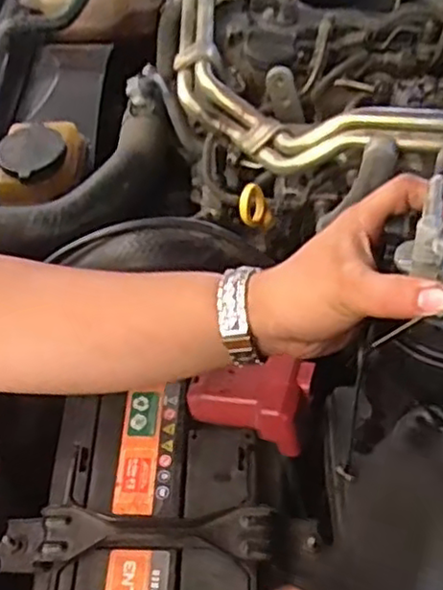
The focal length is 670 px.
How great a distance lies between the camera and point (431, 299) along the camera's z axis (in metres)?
0.356

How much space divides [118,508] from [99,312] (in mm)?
138

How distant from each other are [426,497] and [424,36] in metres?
0.606

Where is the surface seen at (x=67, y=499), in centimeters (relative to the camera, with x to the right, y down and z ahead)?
(-10.9, 14.5, 46.2)

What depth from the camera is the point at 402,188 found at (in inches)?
16.30

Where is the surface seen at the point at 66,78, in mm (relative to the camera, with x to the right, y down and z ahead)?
(-188, -261, 833)

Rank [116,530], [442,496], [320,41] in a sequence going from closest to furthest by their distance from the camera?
1. [442,496]
2. [116,530]
3. [320,41]

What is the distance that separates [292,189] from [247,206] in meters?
0.120

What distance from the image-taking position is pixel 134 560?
43.0 cm

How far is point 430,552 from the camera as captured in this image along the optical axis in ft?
0.974

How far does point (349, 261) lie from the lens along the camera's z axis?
1.290 feet

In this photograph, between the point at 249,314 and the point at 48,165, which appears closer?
the point at 249,314

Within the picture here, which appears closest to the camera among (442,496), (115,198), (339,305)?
(442,496)

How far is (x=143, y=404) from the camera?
0.510m

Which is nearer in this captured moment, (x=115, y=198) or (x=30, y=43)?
(x=115, y=198)

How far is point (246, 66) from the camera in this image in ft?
2.403

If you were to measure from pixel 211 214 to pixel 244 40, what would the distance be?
20.4cm

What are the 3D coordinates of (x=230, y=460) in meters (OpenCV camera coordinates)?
(0.007, 0.120, 0.477)

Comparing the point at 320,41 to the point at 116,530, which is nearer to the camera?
the point at 116,530

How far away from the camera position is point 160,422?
0.501 metres

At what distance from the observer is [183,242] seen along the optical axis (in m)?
0.551

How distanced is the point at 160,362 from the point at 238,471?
0.103 metres

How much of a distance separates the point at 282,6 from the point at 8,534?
2.116 ft
